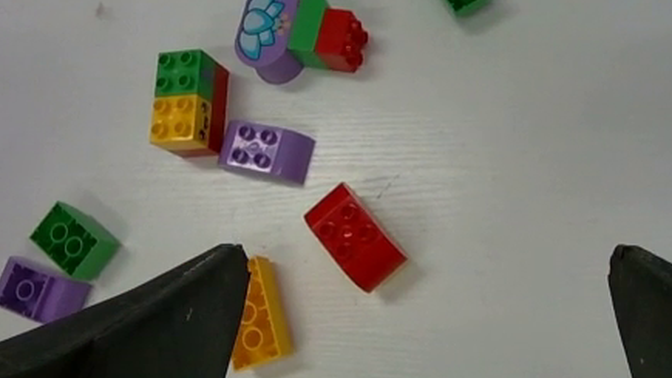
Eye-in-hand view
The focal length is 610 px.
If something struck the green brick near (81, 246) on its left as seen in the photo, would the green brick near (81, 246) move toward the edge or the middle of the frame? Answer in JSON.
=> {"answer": "the middle"}
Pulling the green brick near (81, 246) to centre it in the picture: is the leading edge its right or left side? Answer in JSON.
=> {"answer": "right"}
